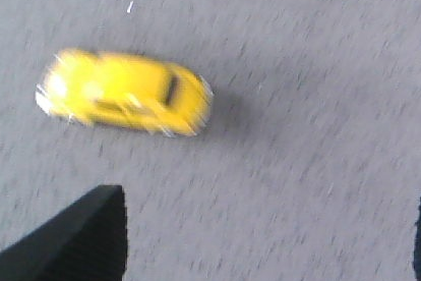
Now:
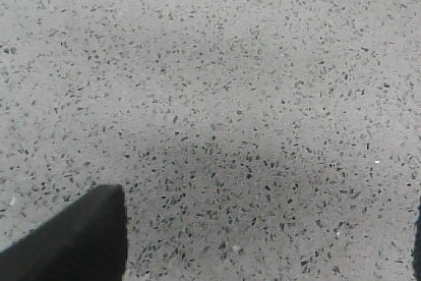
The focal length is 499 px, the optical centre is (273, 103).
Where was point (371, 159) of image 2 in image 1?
out of view
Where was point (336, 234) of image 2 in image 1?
out of view
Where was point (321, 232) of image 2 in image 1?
out of view
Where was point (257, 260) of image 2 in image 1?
out of view
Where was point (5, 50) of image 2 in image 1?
out of view
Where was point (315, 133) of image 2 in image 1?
out of view
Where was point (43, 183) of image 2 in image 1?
out of view
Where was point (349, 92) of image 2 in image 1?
out of view
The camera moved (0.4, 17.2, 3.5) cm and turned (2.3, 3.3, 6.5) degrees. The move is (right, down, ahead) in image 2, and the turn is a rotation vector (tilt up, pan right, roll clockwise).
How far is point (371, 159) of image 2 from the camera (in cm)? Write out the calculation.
Same point in image 1: out of view, so can't triangulate
Estimated depth ≈ 24.9 cm
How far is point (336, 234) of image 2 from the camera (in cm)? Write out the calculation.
Same point in image 1: out of view, so can't triangulate
Estimated depth ≈ 23.3 cm
